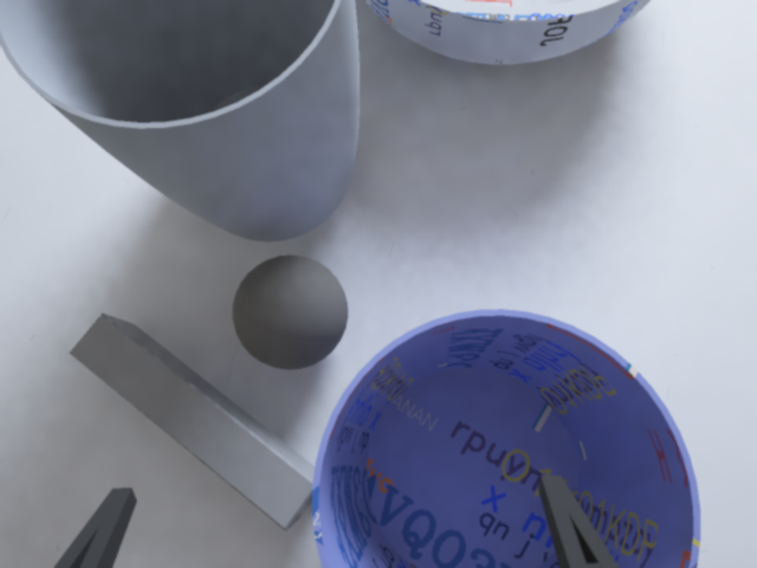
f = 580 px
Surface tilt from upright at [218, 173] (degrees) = 1
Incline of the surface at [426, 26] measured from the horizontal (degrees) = 84
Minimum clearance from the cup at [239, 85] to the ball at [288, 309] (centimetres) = 1.0
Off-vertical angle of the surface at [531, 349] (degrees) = 5
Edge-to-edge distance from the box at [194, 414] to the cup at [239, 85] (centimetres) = 4.6
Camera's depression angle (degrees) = 76
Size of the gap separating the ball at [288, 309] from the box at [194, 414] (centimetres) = 1.9
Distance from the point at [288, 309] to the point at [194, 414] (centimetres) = 4.8
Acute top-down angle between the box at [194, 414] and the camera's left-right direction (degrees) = 36
